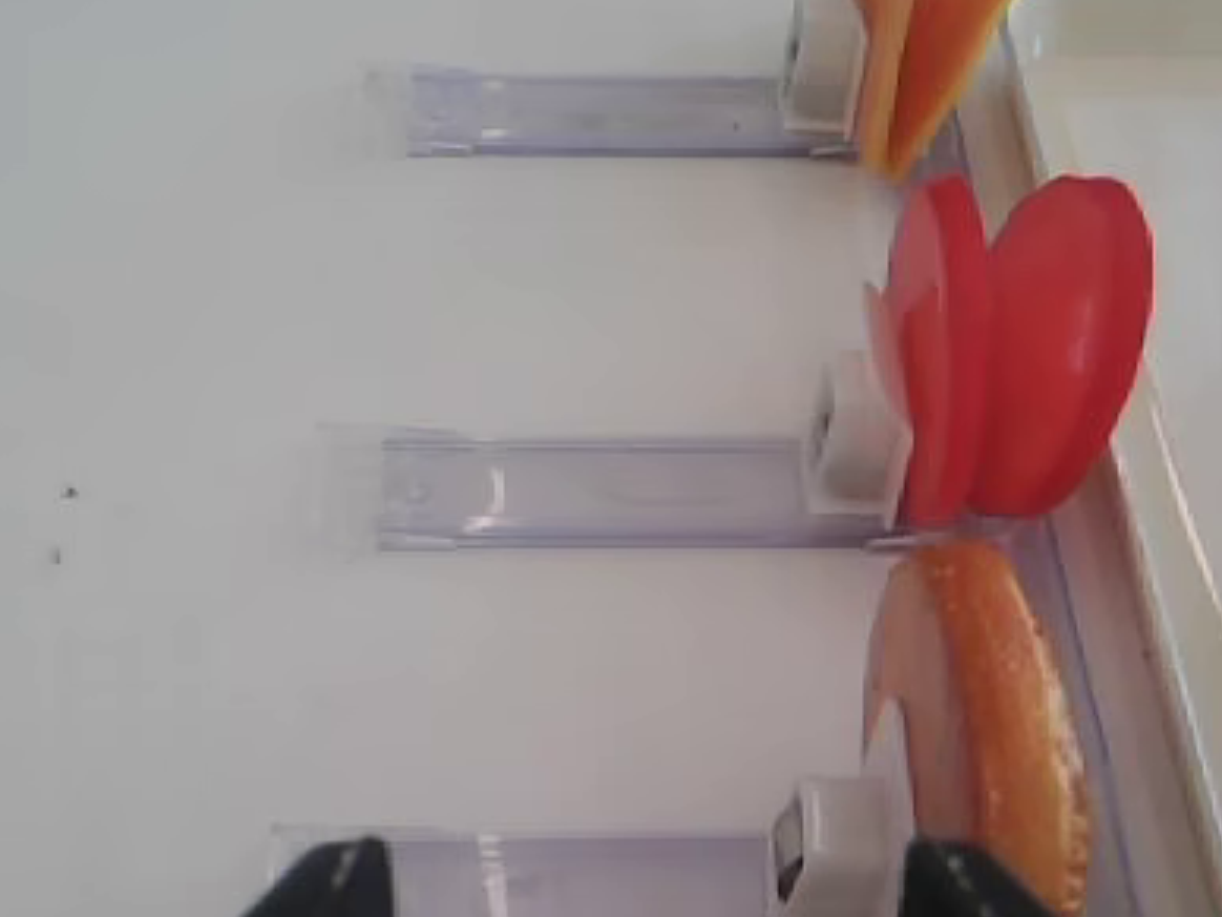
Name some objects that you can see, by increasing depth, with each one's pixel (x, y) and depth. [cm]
1. red toy tomato slice: [936, 288], 34.0 cm
2. red toy tomato slice: [1072, 266], 34.4 cm
3. clear plastic rail: [392, 490], 39.0 cm
4. clear plastic rail: [442, 111], 47.8 cm

